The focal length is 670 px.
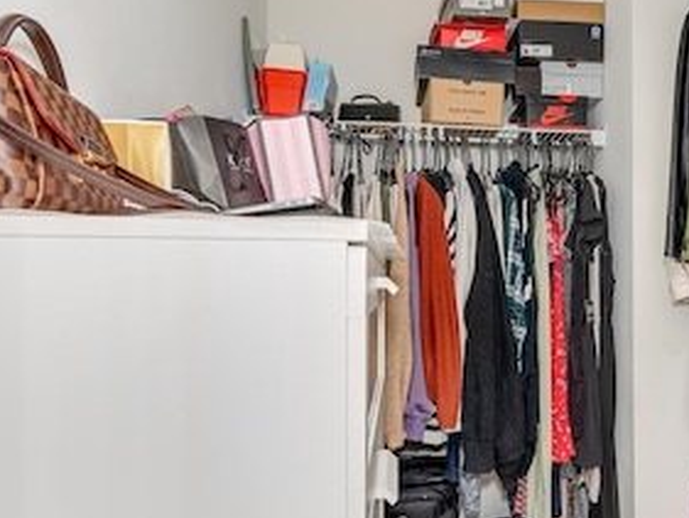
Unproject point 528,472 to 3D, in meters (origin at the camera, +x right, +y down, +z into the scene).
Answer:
(0.58, 0.67, 2.00)

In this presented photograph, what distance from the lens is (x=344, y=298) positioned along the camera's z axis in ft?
2.23

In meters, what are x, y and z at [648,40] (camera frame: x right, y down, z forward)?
(0.89, -0.64, 1.80)

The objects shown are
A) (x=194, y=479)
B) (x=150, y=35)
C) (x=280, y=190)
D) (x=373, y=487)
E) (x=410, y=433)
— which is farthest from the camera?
(x=410, y=433)

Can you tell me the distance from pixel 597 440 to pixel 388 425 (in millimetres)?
637

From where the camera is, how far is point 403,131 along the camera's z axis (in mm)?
2210

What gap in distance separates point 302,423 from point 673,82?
5.37 ft

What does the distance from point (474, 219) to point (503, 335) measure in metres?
0.37

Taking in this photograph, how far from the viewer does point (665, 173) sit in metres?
1.79

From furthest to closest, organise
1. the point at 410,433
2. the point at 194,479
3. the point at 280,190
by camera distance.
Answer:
1. the point at 410,433
2. the point at 280,190
3. the point at 194,479

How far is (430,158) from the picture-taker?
7.54 feet

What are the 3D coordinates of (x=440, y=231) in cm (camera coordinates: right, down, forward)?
(30, -8, 199)

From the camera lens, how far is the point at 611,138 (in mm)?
1996

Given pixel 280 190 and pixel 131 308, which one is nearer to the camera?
pixel 131 308

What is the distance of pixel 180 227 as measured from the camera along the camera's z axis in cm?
69

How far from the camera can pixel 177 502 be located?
676mm

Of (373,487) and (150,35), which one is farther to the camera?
(150,35)

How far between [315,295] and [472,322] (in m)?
1.37

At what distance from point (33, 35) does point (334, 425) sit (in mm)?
652

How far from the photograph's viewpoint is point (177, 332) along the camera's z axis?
683 mm

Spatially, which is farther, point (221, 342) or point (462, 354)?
point (462, 354)

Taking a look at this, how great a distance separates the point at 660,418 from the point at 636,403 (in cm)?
9

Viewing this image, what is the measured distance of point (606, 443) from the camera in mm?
1881
